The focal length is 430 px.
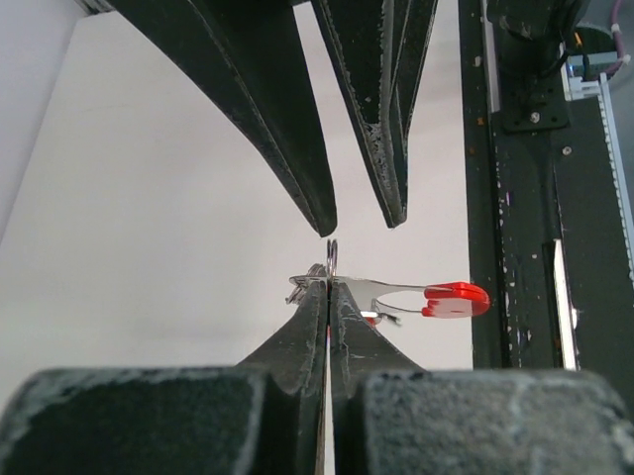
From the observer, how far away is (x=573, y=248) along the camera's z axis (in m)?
0.428

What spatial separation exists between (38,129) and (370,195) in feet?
2.039

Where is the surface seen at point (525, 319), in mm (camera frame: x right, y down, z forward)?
(212, 83, 421)

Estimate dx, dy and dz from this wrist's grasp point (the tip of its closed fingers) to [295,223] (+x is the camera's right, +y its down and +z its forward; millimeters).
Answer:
(-31, -37, 395)

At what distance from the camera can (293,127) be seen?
0.410 ft

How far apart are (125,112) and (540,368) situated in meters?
0.701

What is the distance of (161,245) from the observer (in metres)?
0.594

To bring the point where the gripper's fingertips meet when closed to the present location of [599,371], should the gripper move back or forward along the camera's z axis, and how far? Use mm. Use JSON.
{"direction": "forward", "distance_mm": 235}

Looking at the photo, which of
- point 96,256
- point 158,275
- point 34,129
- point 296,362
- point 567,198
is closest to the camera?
point 296,362

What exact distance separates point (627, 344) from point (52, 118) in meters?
0.901

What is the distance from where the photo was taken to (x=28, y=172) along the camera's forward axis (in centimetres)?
73.1

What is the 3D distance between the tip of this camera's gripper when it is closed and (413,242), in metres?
0.355

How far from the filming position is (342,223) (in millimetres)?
523

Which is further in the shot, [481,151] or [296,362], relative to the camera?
[481,151]

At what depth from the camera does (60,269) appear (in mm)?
634

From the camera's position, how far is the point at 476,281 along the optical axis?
17.91 inches

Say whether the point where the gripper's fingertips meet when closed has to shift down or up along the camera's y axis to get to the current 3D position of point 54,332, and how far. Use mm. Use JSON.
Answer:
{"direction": "down", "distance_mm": 113}

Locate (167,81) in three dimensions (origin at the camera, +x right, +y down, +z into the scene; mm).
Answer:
(-244, -256, 707)

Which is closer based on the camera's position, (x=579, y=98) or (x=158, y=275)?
(x=579, y=98)

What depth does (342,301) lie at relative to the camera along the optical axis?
122 millimetres

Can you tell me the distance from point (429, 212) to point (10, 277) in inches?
24.56

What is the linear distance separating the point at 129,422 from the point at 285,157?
0.315 feet

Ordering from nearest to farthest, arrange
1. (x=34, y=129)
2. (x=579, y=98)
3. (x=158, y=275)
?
(x=579, y=98), (x=158, y=275), (x=34, y=129)

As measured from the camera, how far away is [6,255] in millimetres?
677

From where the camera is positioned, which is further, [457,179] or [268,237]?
[268,237]

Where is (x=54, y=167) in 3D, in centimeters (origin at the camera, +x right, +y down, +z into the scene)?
(-43.1, -11.5, 71.5)

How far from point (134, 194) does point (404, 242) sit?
1.342ft
